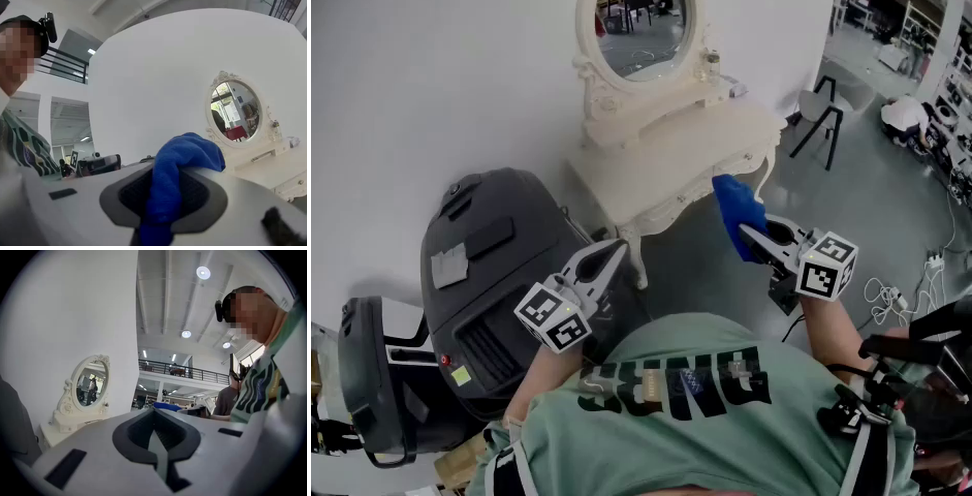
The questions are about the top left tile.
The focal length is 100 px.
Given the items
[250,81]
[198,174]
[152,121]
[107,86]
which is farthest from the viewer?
[107,86]

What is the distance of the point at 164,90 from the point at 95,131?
1501mm

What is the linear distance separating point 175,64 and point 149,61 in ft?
1.256

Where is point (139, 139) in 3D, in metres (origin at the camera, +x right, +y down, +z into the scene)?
(-0.174, 0.201, 1.161)

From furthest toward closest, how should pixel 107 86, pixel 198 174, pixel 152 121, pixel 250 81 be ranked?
pixel 107 86
pixel 152 121
pixel 250 81
pixel 198 174

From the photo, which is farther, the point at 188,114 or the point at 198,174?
the point at 188,114

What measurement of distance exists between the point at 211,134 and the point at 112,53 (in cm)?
211.4

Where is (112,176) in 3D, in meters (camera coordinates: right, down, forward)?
(-0.035, 0.044, 0.072)

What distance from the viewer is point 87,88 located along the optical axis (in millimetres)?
1890

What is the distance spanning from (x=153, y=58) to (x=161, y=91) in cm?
48.9

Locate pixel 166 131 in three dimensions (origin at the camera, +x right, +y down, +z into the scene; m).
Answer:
(0.134, 0.087, 0.987)

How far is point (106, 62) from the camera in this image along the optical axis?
1.626 m

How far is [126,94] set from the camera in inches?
50.19

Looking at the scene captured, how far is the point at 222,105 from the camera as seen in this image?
71.9 cm

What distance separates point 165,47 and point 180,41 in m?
0.202

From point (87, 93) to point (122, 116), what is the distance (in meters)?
1.305

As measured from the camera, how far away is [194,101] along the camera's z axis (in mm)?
840

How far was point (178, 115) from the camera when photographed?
92.1 centimetres

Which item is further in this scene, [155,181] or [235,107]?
[235,107]

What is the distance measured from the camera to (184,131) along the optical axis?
893 mm

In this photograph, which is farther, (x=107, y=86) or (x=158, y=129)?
(x=107, y=86)

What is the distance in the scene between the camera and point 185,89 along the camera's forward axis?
0.879 m

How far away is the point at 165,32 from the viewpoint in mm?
982
